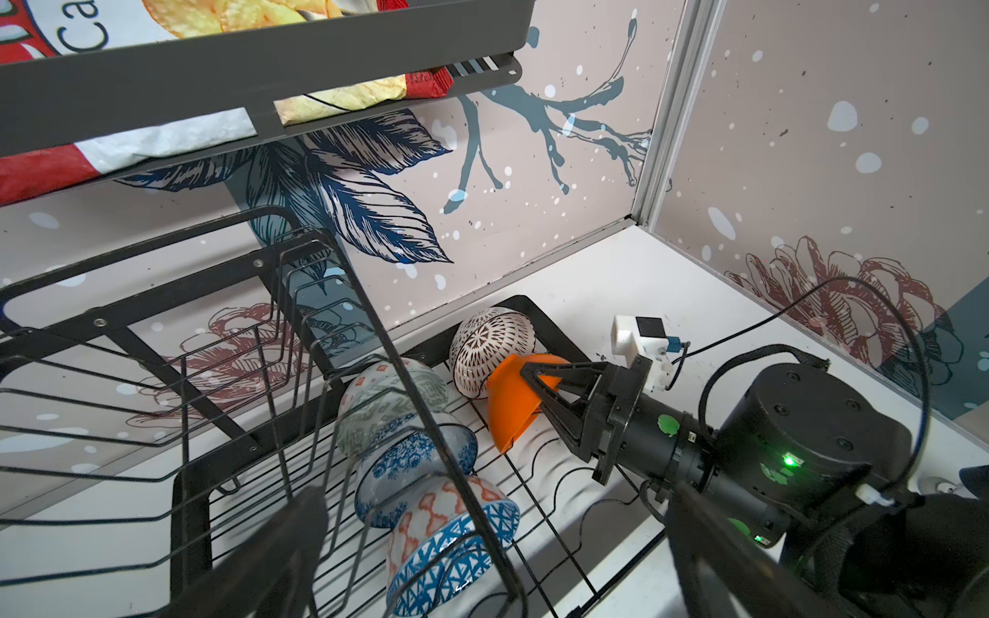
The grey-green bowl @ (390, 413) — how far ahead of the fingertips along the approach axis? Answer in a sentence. Along where the gripper points, the separation between its tips and the grey-green bowl @ (390, 413) is 18.6 cm.
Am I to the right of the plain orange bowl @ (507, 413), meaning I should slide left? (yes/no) no
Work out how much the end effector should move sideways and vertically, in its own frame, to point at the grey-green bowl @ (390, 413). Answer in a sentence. To line the gripper up with the grey-green bowl @ (390, 413) in its own frame, it should move 9.3 cm to the left and 14.4 cm down.
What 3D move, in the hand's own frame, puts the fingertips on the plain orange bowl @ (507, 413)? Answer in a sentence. Measured from the fingertips in the gripper frame, the plain orange bowl @ (507, 413) lies 1.7 cm to the right, 15.1 cm down and 19.2 cm forward.
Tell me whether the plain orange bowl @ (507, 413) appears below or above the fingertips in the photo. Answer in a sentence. The plain orange bowl @ (507, 413) appears above the fingertips in the photo.
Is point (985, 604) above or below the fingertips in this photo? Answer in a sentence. Point (985, 604) appears below the fingertips in the photo.
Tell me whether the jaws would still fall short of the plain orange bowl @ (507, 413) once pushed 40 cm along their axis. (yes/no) no
